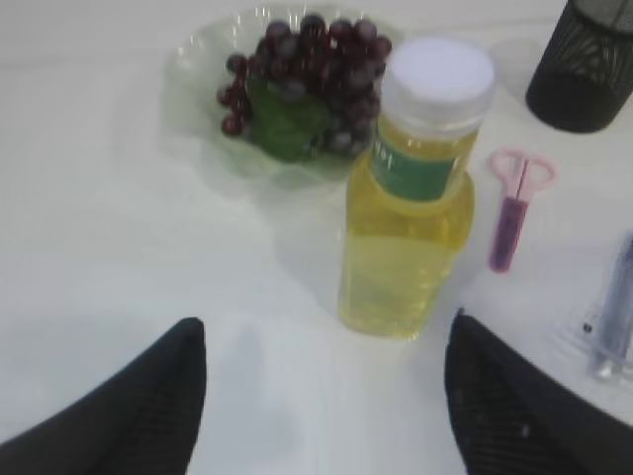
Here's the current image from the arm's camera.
Looking at the image, how far left or right of the fingertips is the bottle at 414,198 in cm? Digits only. Count right as positive.
3.9
fingertips to the bottle at 414,198, forward component along the approach axis only in cm? Digits only.
9.8
